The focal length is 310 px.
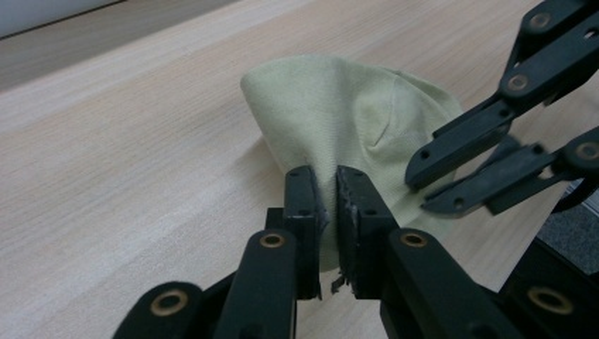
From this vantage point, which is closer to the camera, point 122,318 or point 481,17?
point 122,318

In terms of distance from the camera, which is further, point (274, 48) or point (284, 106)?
point (274, 48)

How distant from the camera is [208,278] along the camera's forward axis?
0.118 m

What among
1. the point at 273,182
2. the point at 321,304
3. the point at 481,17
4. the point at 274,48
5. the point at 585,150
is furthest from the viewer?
the point at 481,17

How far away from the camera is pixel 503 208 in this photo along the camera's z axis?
10.0 centimetres

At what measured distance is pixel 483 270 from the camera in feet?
0.455

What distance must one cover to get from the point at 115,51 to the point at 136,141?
0.058m

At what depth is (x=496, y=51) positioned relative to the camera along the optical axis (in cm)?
21.8

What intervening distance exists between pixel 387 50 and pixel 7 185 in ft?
0.678

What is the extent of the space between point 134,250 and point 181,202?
0.082 feet

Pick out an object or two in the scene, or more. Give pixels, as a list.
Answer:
- cloth (339, 106)

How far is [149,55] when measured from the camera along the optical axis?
16.2 centimetres

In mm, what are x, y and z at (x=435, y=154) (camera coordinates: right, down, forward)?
(42, -5, 94)

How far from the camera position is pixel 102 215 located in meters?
0.121

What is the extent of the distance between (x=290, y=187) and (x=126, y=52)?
0.135 m

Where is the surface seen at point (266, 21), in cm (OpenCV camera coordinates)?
(-2.1, -9.2, 19.0)

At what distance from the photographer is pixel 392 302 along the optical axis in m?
0.066

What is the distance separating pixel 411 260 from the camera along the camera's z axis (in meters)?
0.058
